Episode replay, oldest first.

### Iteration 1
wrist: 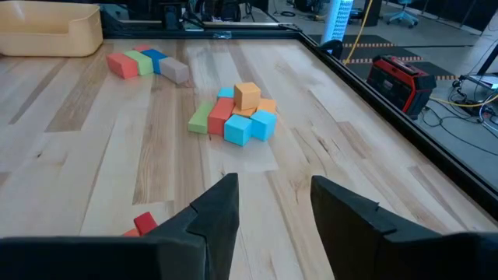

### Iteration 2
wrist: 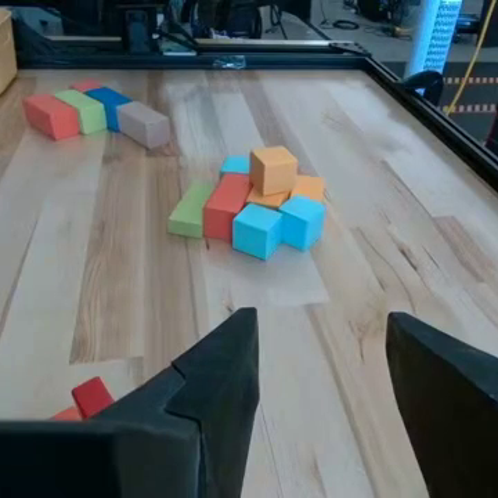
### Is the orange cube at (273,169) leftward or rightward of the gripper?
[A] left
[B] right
A

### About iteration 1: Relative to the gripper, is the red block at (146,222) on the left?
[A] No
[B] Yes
B

